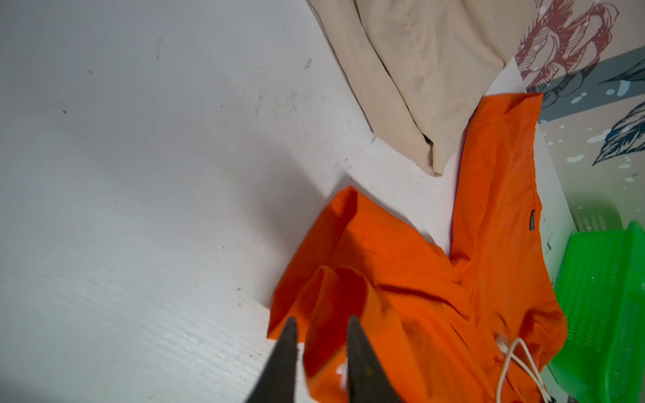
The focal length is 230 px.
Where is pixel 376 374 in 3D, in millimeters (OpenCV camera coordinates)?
(16, 48, 64)

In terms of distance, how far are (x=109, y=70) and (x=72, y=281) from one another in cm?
12.5

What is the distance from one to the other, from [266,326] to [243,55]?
0.695ft

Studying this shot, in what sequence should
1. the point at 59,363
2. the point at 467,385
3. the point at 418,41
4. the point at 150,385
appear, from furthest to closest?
the point at 467,385, the point at 418,41, the point at 150,385, the point at 59,363

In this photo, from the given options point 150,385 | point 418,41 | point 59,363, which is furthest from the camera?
point 418,41

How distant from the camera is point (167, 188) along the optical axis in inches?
6.27

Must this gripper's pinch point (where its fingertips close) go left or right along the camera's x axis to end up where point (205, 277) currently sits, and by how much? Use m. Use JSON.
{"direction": "left", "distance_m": 0.087}

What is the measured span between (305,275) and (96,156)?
165mm

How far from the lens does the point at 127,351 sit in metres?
0.149

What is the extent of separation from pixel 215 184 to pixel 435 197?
0.269 meters

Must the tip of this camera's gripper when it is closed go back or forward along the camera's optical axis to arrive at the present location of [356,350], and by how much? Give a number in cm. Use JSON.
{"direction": "back", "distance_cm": 2.1}

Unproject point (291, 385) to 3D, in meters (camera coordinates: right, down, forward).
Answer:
(-0.009, 0.051, 0.065)

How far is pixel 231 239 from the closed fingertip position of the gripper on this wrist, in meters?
0.113

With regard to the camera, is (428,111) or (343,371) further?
(428,111)

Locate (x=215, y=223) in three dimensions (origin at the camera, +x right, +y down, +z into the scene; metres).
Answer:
(-0.082, 0.019, 0.174)

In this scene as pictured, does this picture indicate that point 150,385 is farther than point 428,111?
No

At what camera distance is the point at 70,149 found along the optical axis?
136 mm

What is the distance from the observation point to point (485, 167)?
12.27 inches

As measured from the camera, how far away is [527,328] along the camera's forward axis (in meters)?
0.400

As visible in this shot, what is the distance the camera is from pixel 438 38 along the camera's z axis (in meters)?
0.268

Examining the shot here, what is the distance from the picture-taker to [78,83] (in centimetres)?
13.7

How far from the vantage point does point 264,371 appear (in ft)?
0.218

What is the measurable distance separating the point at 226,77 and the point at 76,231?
137 millimetres

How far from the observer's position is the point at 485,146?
31.3 cm

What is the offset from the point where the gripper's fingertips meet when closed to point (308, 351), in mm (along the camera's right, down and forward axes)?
(-7, 36, 42)

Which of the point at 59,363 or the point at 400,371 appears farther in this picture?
the point at 400,371

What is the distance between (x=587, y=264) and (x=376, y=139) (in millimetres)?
604
